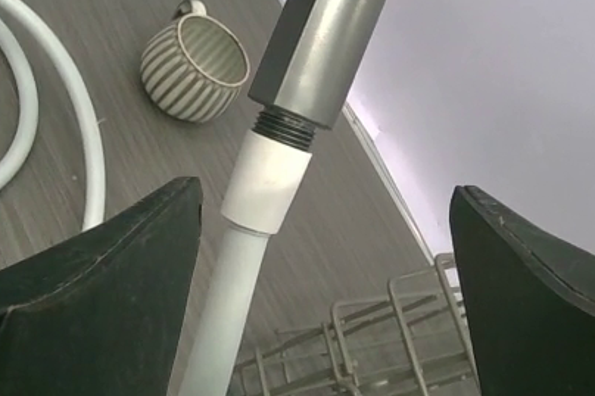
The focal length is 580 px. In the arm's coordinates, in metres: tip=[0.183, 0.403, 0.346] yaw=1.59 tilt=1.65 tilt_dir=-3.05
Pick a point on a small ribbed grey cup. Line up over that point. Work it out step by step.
Small ribbed grey cup: at (178, 69)
Spot straight below the gripper: (206, 282)
Error right in the picture ≈ 0.033 m, after correcting for the viewing angle (in raw pixels, the point is left of the landing spot)
Error up in the picture ≈ 0.322 m
Picture right, in the arm's axes = (cos(yaw), sin(yaw)) = (cos(1.59), sin(1.59)) = (-0.019, 1.000)
Picture up, in the arm's axes = (-sin(yaw), cos(yaw)) = (-1.000, -0.019)
Move = error right × picture right + error up × picture up = 0.033 × (-0.019, 1.000) + 0.322 × (-1.000, -0.019) = (-0.323, 0.027) m
New position = tip + move = (0.183, 0.403) + (-0.323, 0.027) = (-0.140, 0.430) m
Length of the move = √((-0.323)² + 0.027²) = 0.324 m
Already lined up (within 0.02 m)? 0.324 ≥ 0.02, so no
